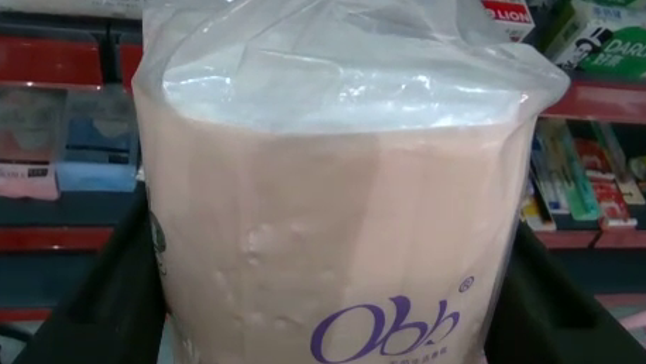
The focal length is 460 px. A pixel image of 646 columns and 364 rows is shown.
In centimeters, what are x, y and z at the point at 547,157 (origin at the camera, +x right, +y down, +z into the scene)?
(45.7, -4.8, 102.1)

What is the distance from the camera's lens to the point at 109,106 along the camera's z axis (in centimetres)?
76.1

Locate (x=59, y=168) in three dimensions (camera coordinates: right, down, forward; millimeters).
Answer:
(-412, -21, 688)

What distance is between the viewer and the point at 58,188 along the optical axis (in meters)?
0.696

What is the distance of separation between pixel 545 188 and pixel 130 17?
2.850 ft

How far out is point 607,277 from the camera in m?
1.310

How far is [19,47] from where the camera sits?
34.4 cm

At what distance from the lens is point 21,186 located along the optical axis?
0.672 metres

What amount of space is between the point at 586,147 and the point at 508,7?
0.744 meters

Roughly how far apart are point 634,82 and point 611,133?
26.27 inches

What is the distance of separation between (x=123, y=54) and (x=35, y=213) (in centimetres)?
45.8

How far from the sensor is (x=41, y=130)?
710 millimetres

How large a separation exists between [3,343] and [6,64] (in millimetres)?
881

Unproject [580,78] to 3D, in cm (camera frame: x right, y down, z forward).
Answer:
(25.1, -10.1, 49.6)

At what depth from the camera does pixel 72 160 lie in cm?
69.9

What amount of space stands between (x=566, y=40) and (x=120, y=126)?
63.0 centimetres

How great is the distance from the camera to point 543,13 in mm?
522

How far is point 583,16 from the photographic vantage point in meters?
0.457
